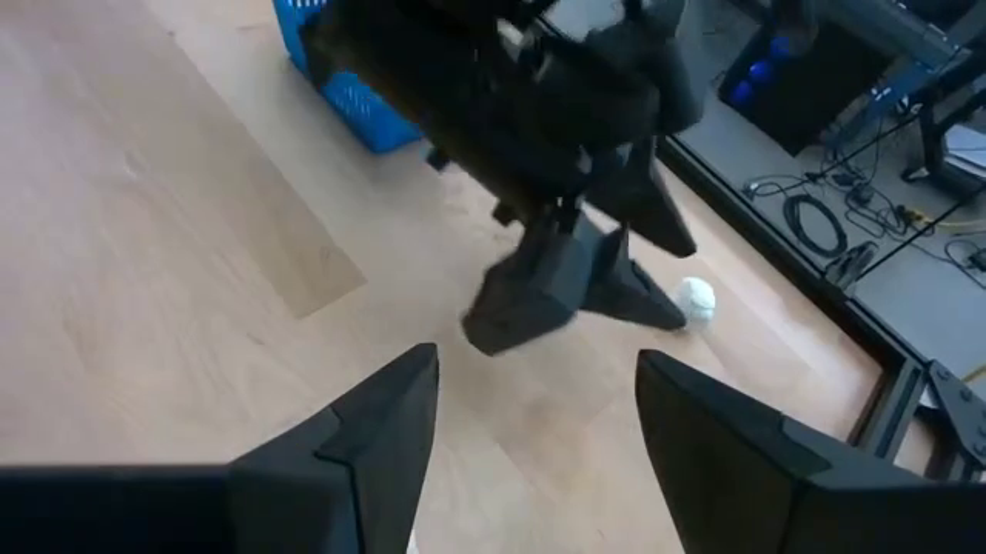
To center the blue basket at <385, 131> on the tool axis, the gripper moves 0.087 metres left and 0.030 metres up.
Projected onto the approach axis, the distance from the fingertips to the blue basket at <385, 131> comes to 0.264 metres.
